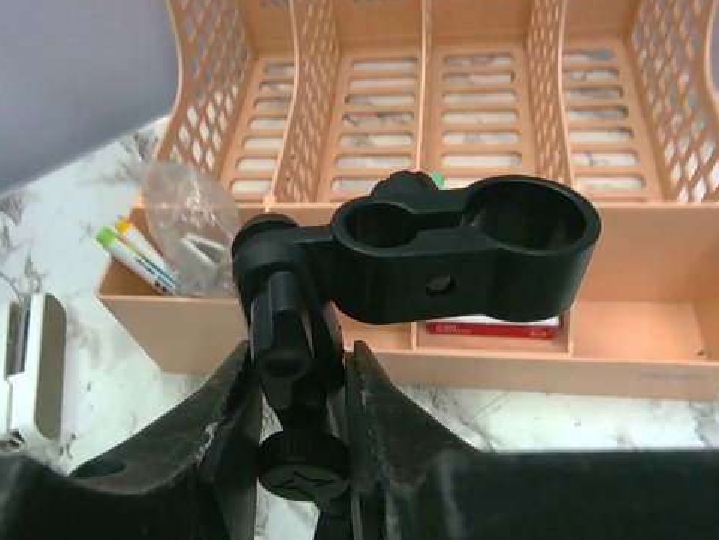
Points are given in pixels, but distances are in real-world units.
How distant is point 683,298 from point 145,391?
32.9cm

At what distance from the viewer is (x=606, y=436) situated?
0.32 m

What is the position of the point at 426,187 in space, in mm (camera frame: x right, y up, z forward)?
(15, 19, 134)

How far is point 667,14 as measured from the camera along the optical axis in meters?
0.40

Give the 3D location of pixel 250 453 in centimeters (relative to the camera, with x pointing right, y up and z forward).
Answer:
(-2.1, -3.5, 11.1)

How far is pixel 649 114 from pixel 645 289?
0.511ft

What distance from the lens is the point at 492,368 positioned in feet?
1.03

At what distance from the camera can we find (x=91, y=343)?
0.39 m

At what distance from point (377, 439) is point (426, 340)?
0.24m

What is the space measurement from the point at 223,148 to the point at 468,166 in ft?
0.62

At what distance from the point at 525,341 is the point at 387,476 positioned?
268 mm

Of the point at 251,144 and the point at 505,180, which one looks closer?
the point at 505,180

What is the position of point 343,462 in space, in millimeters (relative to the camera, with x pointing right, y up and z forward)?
(-3, -40, 120)

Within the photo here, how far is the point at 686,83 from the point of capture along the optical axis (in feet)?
1.20

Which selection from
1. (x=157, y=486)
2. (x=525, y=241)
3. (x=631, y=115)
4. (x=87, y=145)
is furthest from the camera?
(x=87, y=145)

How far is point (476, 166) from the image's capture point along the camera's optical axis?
435mm

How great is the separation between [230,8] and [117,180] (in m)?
0.17

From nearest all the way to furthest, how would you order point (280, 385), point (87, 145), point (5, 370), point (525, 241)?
point (280, 385)
point (525, 241)
point (5, 370)
point (87, 145)

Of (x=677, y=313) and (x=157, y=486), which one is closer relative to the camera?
(x=157, y=486)

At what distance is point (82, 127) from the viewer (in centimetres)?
53.4

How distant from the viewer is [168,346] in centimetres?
33.4

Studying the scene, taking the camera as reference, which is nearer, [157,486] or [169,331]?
[157,486]

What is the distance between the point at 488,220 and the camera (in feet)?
0.41
